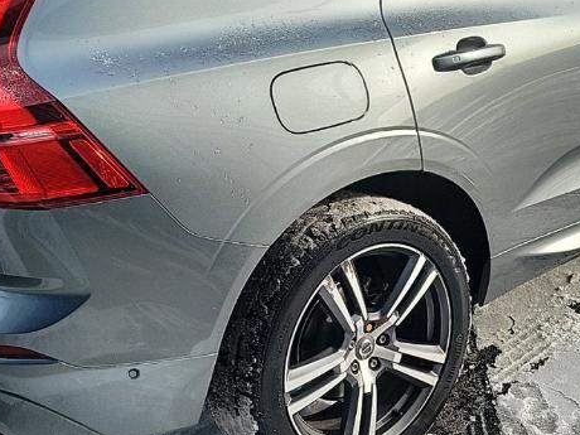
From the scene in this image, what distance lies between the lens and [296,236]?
2337 mm

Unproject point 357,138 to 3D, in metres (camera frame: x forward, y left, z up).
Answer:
(2.36, -0.16, 0.19)

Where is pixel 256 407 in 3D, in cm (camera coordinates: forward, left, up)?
(239, 8, -46)

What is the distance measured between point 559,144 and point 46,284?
5.16 feet

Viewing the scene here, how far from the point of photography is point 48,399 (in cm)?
218

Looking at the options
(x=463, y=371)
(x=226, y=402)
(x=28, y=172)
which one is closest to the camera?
(x=28, y=172)

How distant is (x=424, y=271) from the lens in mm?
2642

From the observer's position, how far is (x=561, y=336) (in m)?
3.28

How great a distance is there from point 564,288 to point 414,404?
1155 mm

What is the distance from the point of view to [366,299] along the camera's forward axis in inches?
104

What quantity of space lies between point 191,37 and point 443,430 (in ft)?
4.58

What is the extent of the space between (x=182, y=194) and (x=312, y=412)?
2.62 ft

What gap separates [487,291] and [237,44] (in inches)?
46.1

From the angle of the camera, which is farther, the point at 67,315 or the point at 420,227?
the point at 420,227

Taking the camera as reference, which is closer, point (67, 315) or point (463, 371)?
point (67, 315)

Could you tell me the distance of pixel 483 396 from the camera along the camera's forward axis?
9.79ft

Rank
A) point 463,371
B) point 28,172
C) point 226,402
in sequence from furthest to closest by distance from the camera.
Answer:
point 463,371 → point 226,402 → point 28,172

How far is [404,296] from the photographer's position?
2617mm

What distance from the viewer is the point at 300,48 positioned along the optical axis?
90.6 inches

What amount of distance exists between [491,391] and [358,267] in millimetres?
711

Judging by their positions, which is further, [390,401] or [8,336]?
[390,401]

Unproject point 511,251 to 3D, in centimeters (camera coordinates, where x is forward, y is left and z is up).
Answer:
(288, -66, -10)

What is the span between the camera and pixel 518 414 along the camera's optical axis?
9.42ft
